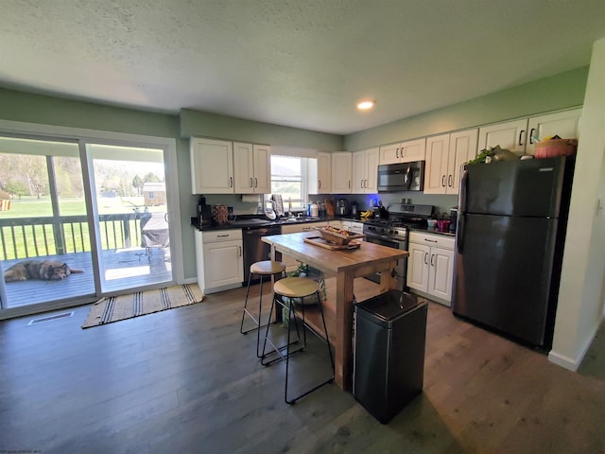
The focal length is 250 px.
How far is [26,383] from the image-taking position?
1.89 metres

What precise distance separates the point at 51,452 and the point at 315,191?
13.5 feet

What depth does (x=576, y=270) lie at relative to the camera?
1987mm

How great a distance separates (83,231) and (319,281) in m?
3.08

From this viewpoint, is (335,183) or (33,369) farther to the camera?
(335,183)

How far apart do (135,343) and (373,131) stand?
169 inches

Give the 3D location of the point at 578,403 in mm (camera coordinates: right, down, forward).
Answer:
(1875, 1199, 1711)

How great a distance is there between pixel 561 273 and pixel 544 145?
3.58 ft

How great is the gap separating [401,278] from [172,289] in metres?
3.28

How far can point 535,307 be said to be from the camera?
2225 millimetres

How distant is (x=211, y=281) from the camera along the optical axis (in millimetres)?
3477

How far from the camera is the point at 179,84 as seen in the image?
2521 millimetres

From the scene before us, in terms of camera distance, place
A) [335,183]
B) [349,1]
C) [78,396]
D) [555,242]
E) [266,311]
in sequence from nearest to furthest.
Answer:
[349,1], [78,396], [555,242], [266,311], [335,183]

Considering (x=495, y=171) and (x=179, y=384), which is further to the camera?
(x=495, y=171)

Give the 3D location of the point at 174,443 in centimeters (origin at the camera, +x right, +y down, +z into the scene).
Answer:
(-73, 124, 144)

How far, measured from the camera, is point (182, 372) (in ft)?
6.60

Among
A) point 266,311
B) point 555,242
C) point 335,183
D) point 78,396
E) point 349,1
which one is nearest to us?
point 349,1

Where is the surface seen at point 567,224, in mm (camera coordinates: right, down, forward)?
(2129, -19, 2020)

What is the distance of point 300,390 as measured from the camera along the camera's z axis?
71.9 inches

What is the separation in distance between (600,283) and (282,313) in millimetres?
3187

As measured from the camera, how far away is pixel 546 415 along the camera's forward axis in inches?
63.6

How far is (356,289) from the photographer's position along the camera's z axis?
3.70m

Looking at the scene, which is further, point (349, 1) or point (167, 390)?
point (167, 390)
